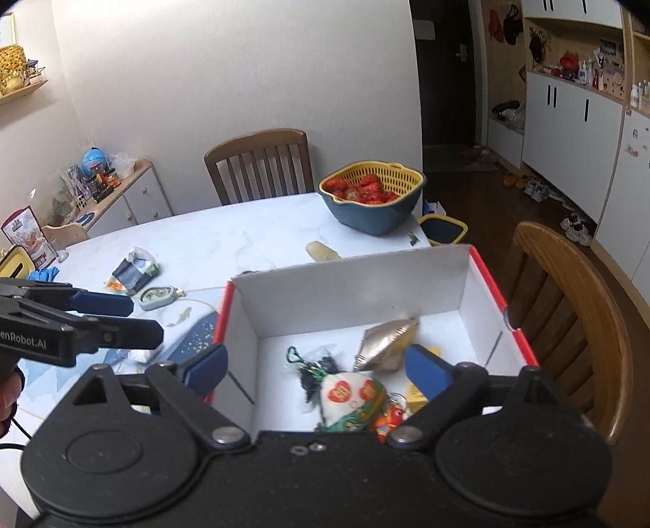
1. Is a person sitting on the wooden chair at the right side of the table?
No, the chair on the right is unoccupied.
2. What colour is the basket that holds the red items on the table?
Yellow
3. Depth reading at the yellow lattice basket at x=372, y=199, in centimeters? Tell me briefly.
50.9 cm from the camera.
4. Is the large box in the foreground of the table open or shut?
Open
